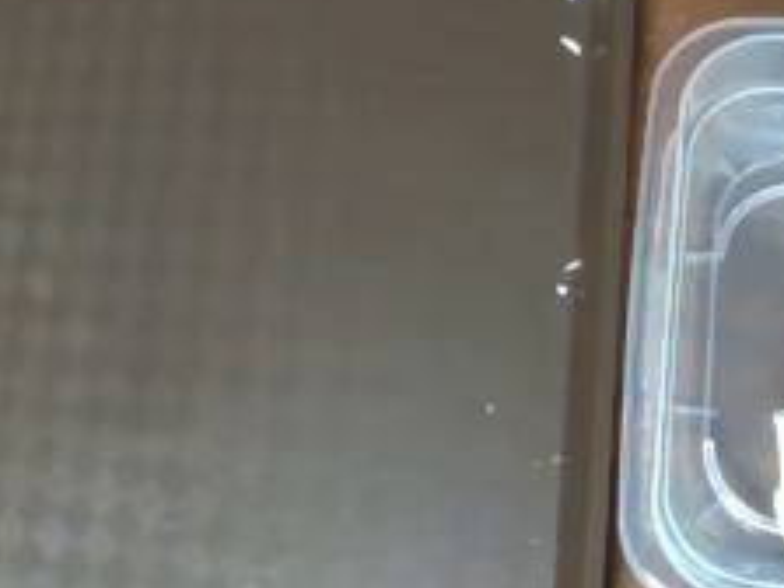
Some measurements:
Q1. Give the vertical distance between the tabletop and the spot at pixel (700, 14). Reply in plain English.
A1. Its height is 0.0 centimetres.

